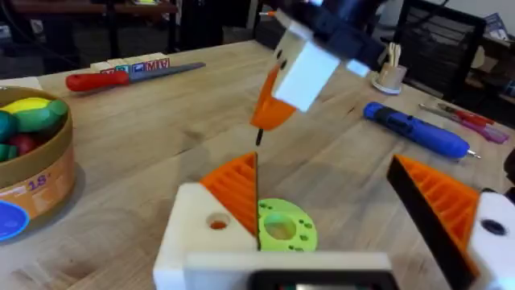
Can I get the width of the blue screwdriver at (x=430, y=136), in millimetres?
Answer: Approximately 44mm
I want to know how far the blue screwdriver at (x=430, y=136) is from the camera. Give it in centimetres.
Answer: Approximately 57.0cm
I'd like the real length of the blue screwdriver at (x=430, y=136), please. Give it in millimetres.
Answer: Approximately 250mm
